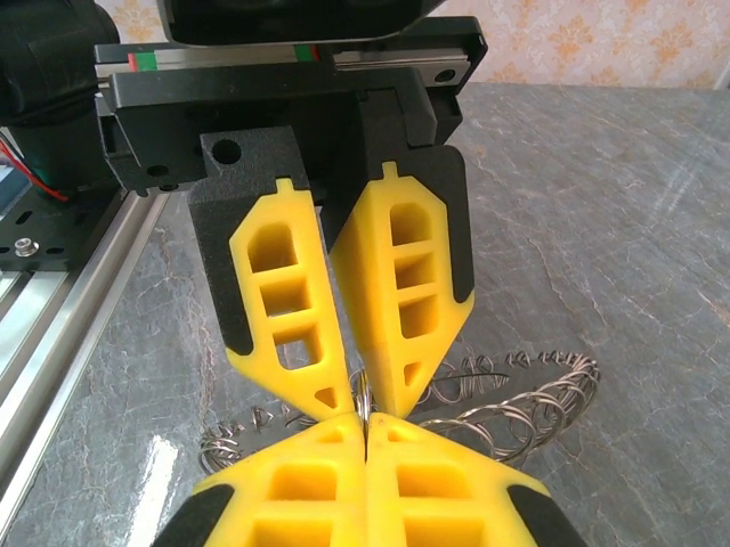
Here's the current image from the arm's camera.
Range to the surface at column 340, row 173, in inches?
Roughly 5 inches.

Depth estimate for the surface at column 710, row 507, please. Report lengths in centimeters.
20 centimeters, roughly.

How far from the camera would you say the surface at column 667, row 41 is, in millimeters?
Estimated at 600 millimeters.

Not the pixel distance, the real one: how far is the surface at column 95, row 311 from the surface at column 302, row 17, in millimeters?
259 millimeters

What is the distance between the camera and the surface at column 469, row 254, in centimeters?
Estimated at 12 centimeters.

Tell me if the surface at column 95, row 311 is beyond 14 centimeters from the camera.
Yep.

